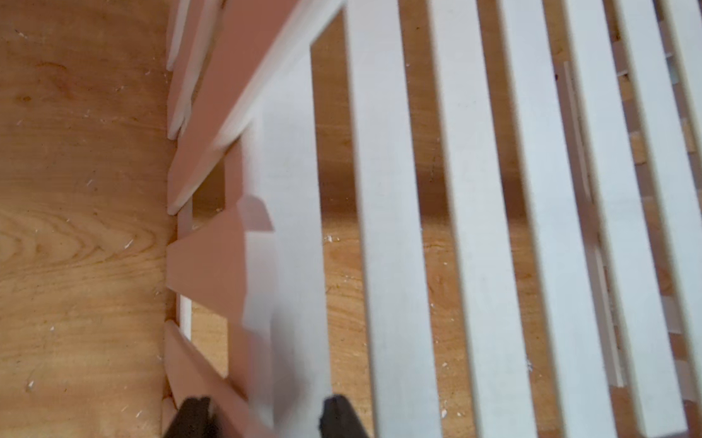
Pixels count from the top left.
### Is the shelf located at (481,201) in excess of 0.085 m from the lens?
yes

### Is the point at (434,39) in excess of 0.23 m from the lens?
no

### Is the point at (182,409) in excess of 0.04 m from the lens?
yes

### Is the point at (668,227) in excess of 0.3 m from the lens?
no

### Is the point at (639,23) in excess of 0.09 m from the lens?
yes

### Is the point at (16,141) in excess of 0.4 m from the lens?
no

